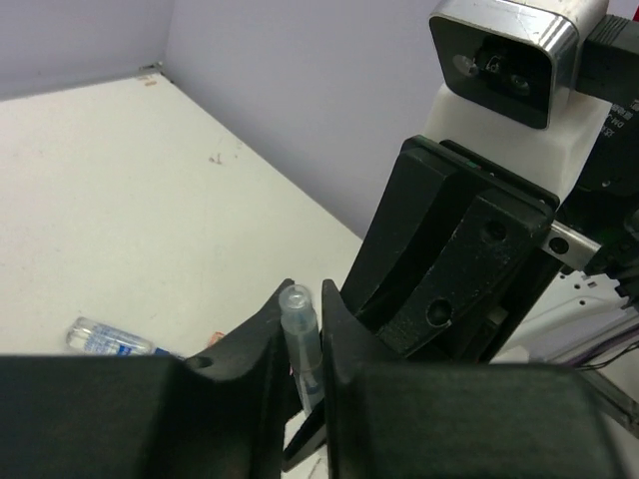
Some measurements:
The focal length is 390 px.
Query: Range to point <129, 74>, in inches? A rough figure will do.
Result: roughly 31 inches
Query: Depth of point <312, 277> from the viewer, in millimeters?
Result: roughly 658 millimeters
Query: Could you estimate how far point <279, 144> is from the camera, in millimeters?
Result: roughly 828 millimeters
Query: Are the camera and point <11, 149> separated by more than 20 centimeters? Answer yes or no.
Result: yes
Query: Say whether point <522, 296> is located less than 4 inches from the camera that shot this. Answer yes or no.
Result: no
